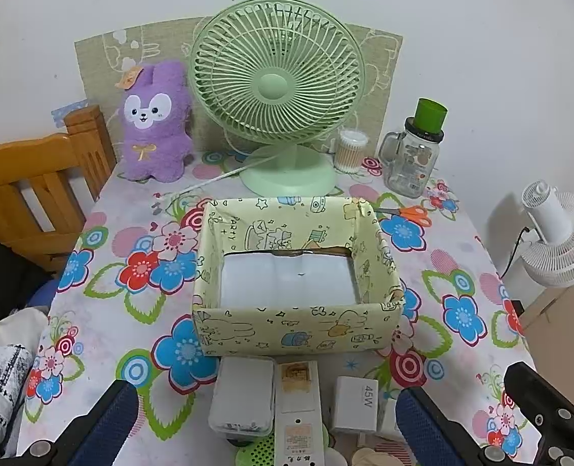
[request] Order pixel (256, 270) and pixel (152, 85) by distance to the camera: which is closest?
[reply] Pixel (256, 270) is nearer.
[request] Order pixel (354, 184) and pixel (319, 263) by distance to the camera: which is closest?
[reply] Pixel (319, 263) is nearer.
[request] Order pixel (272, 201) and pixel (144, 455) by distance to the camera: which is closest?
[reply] Pixel (144, 455) is nearer.
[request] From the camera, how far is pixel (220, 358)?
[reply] Looks like 12.5 inches.
